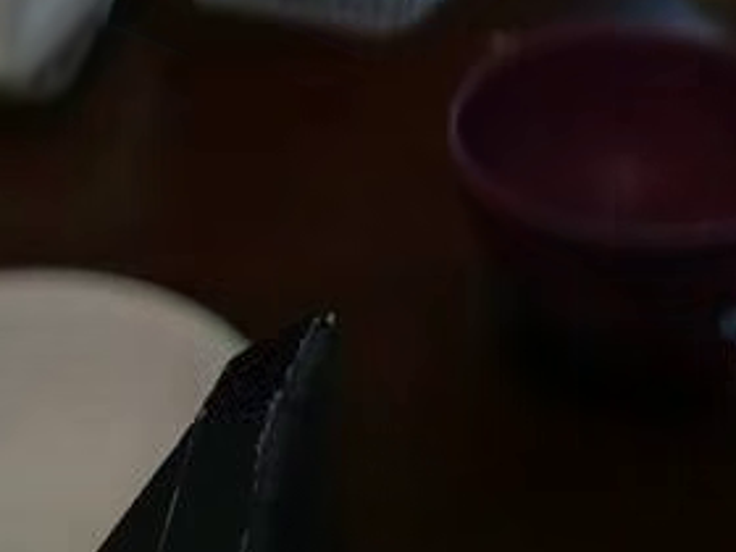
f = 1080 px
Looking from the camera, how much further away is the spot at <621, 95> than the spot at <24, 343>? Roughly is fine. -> 39 mm
